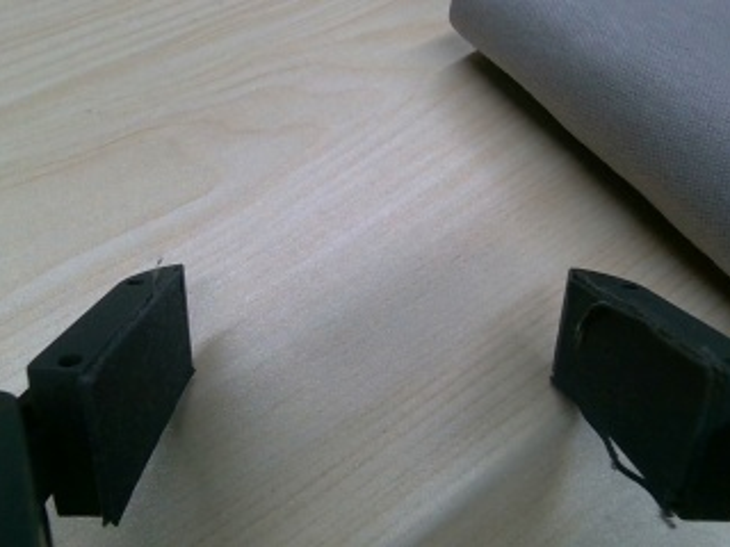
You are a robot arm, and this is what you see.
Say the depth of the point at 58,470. That's 0.059 m.
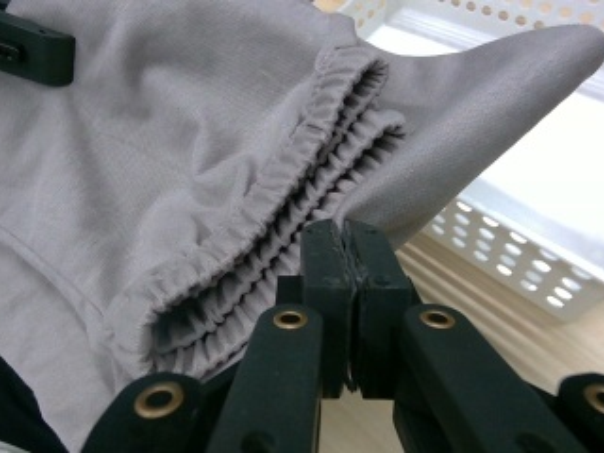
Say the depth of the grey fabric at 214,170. That's 0.182 m.
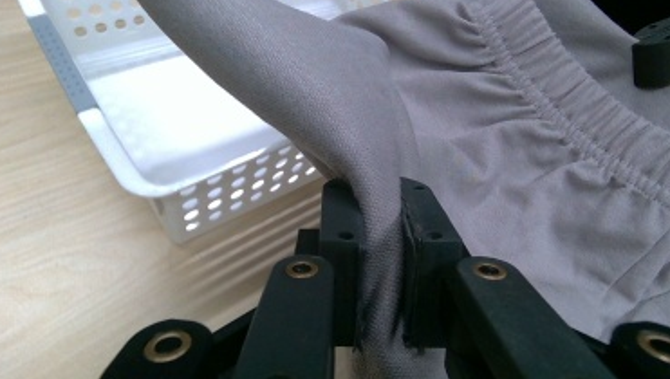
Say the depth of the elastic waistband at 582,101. That's 0.190 m.
